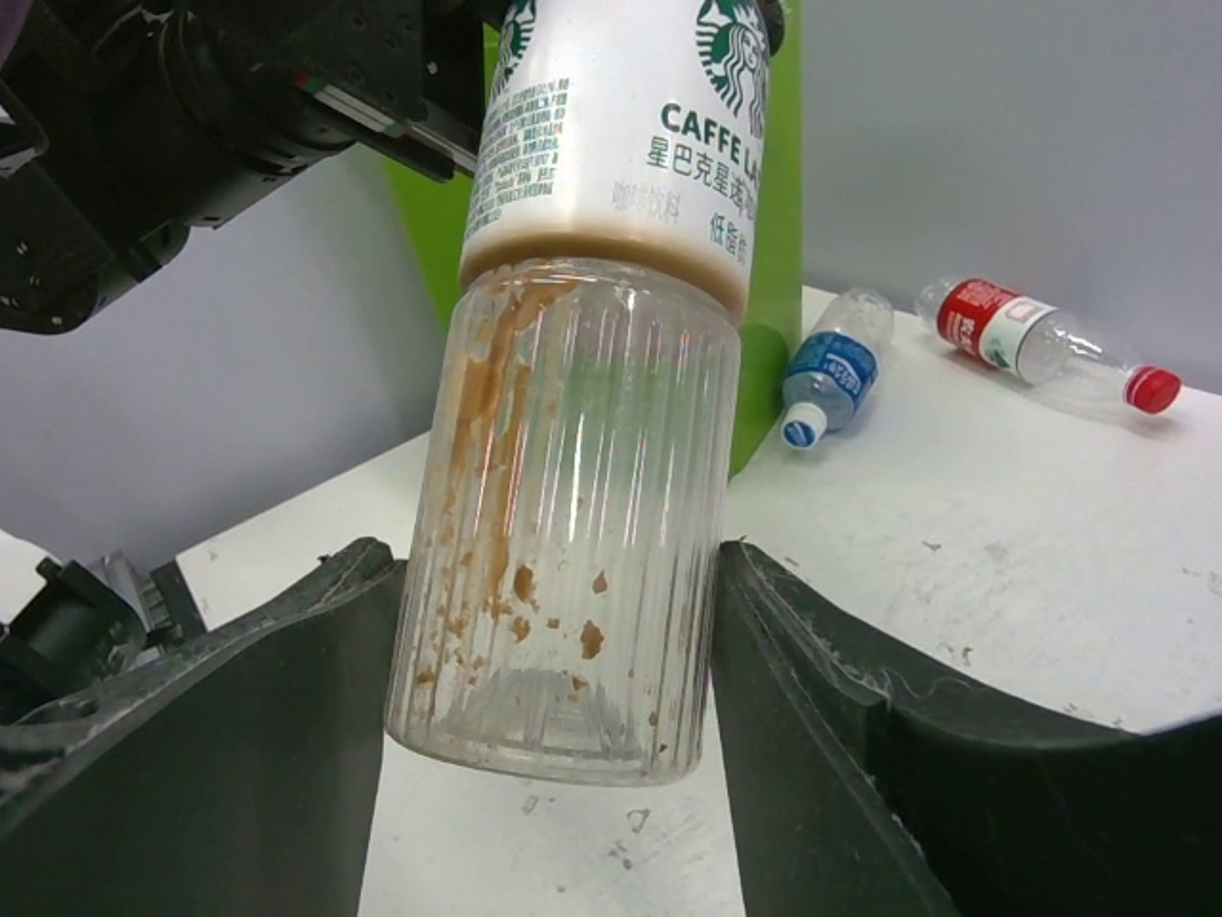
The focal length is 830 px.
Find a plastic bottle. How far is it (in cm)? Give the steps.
Pixel: (1037, 342)
Edge pixels: (932, 285), (1158, 412)
Apparent span = √((1158 - 932)² + (412 - 285)²) = 259 px
Physical span ≈ 21.3 cm
Distance = focal length · physical span / apparent span = 830 · 21.3 / 259 = 68.3 cm
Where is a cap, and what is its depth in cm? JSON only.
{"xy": [1156, 383], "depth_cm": 58.6}
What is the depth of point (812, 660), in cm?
9.0
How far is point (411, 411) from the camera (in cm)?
85.6
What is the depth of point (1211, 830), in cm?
3.8
